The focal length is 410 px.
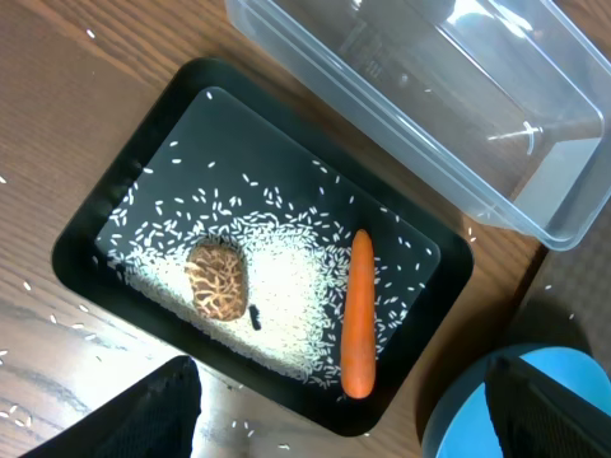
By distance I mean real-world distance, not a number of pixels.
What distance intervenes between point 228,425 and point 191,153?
22.3 centimetres

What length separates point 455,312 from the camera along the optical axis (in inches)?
14.70

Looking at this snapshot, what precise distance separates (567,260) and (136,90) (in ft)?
1.35

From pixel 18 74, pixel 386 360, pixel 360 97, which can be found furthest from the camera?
pixel 386 360

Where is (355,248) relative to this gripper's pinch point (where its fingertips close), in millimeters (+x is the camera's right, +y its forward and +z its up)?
(34, 240, 18)

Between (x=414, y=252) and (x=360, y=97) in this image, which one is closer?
(x=360, y=97)

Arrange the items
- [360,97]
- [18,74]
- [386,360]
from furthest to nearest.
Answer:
[386,360]
[18,74]
[360,97]

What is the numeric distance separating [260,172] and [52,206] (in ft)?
0.50

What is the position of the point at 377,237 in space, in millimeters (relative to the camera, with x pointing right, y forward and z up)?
(63, 355, -7)

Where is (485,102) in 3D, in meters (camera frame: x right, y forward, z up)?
(0.164, 0.362, 0.116)

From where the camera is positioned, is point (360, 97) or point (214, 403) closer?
point (360, 97)

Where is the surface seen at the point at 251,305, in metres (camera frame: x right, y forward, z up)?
(-0.043, 0.341, -0.062)

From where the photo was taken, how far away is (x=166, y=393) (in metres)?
0.08

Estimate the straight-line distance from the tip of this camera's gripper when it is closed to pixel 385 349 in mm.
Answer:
285

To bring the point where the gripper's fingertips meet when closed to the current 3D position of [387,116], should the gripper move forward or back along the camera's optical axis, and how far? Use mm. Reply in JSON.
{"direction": "forward", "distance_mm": 168}

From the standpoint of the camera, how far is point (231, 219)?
335mm

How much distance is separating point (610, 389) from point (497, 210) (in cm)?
21.3

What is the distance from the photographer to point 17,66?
30.9cm

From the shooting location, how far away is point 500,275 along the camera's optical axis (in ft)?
1.24

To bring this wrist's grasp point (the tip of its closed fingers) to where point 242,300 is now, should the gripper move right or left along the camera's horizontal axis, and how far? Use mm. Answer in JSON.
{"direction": "left", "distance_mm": 56}

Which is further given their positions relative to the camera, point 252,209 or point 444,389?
point 444,389

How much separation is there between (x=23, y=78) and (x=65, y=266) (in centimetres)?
13.8

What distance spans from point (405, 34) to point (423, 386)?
1.030ft

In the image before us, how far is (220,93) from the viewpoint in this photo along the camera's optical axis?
327mm

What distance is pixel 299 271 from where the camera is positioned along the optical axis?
34.6cm

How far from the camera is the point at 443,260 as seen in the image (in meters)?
0.36

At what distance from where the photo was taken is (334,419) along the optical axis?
347 millimetres
